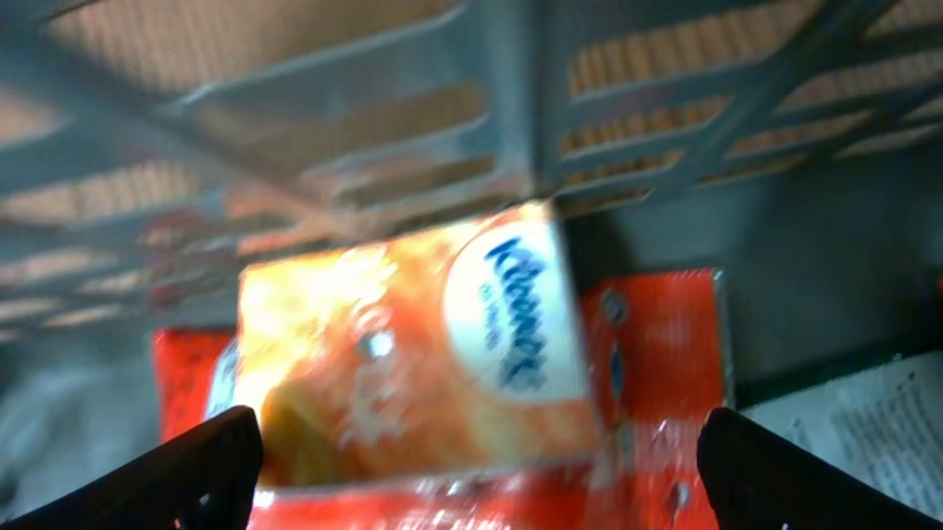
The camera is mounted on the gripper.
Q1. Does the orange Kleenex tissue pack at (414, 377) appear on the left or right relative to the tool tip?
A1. Left, I think.

